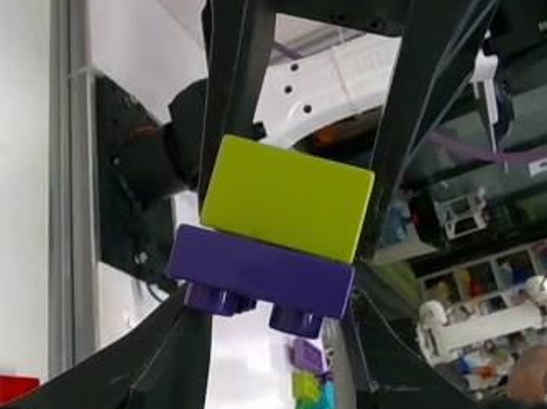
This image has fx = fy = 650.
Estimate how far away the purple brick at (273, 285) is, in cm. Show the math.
True size: about 3.3 cm
Edges: (169, 259), (347, 305)
Size in the image = sqrt((347 - 169)^2 + (305 - 259)^2) = 184 px
Distance from the camera = focal length * true size / size in the image = 650 * 3.3 / 184 = 11.7 cm
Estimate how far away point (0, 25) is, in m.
0.513
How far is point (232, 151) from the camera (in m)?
0.131
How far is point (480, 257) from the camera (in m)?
5.072
